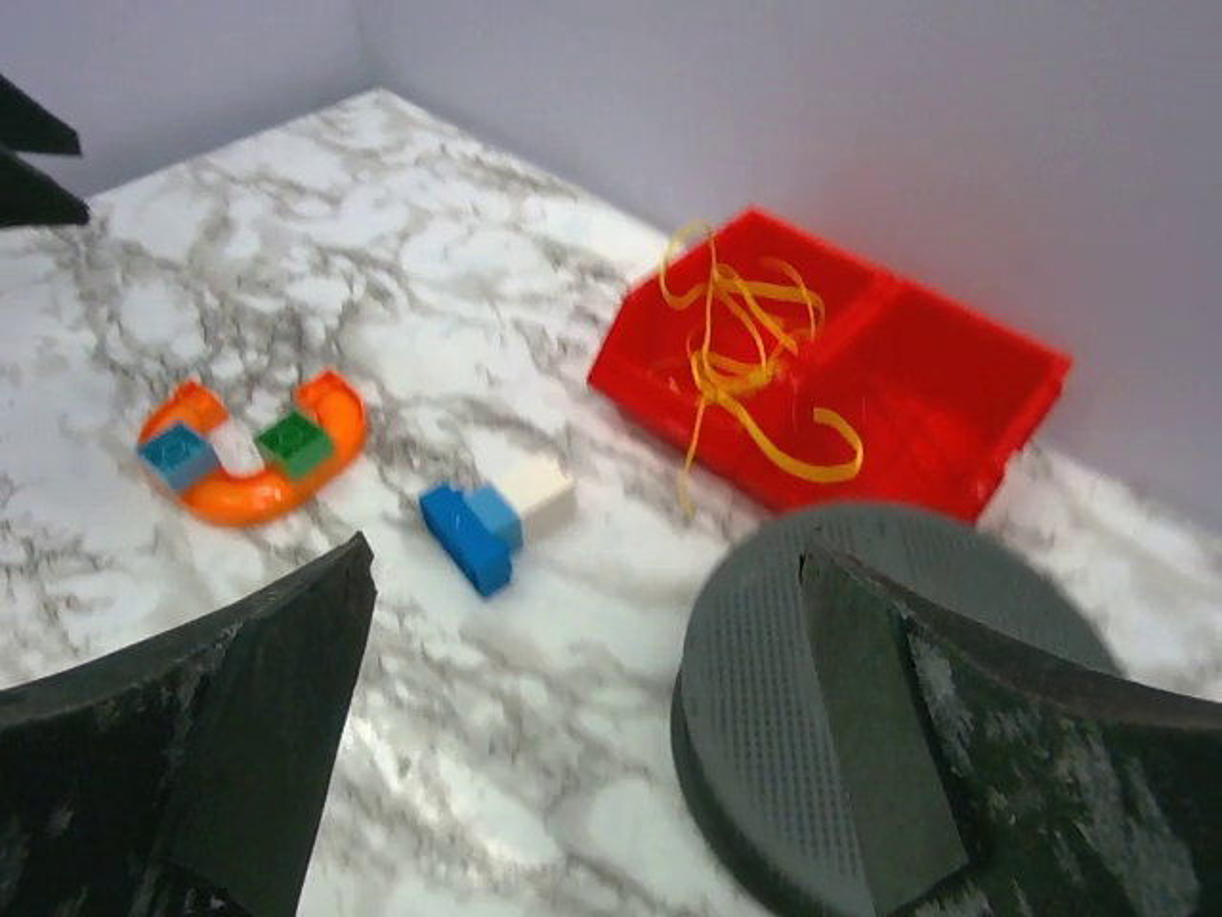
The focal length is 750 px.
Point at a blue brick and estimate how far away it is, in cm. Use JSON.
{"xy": [180, 457], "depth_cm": 43.6}
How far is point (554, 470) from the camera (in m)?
0.443
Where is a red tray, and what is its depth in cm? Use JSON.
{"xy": [944, 390], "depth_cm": 51.2}
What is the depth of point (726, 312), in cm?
55.3
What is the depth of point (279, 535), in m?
0.445
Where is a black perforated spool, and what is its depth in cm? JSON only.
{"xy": [749, 721], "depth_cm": 31.6}
